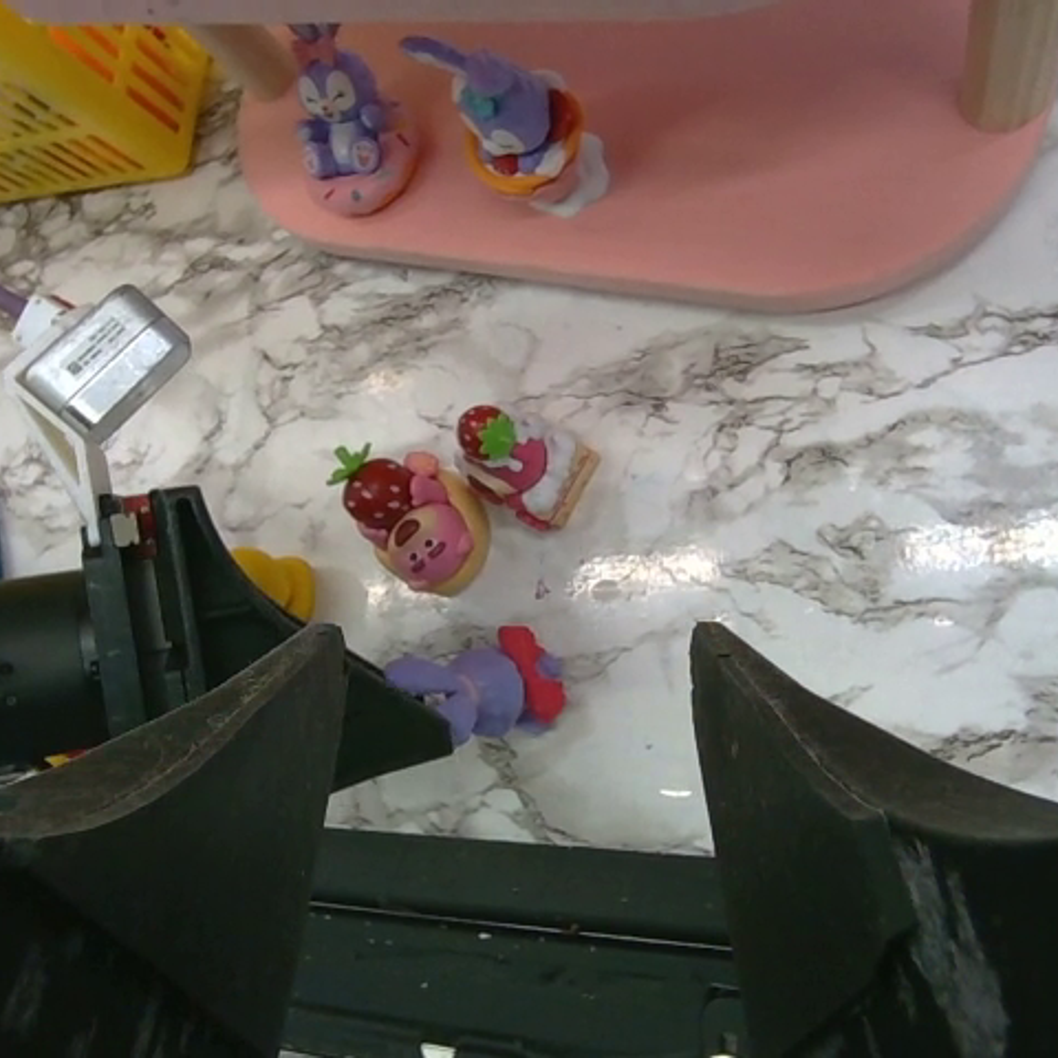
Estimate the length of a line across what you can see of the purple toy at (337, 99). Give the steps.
True span ≈ 3.5 cm
Edge pixels: (302, 102), (377, 96)
Apparent span = √((377 - 302)² + (102 - 96)²) = 75 px
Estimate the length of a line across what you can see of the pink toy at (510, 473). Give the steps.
True span ≈ 3.9 cm
Edge pixels: (495, 503), (539, 421)
Apparent span = √((539 - 495)² + (503 - 421)²) = 93 px
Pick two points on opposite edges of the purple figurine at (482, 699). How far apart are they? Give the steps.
True span ≈ 3.5 cm
Edge pixels: (468, 651), (493, 735)
Apparent span = √((493 - 468)² + (735 - 651)²) = 88 px
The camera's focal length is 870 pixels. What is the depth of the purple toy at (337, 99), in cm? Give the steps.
Depth = focal length × true span / apparent span = 870 × 3.5 / 75 = 40.6 cm
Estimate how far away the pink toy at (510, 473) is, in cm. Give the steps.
Depth = focal length × true span / apparent span = 870 × 3.9 / 93 = 36.5 cm
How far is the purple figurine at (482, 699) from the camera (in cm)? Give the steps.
Depth = focal length × true span / apparent span = 870 × 3.5 / 88 = 34.6 cm
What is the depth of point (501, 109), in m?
0.313
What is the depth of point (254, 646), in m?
0.265
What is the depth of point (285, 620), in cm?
26.4
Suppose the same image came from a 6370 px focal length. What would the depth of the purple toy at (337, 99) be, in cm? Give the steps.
Depth = focal length × true span / apparent span = 6370 × 3.5 / 75 = 297.3 cm
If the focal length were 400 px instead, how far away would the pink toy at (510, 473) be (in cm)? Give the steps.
Depth = focal length × true span / apparent span = 400 × 3.9 / 93 = 16.8 cm
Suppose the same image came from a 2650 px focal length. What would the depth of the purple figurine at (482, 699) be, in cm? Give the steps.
Depth = focal length × true span / apparent span = 2650 × 3.5 / 88 = 105.4 cm
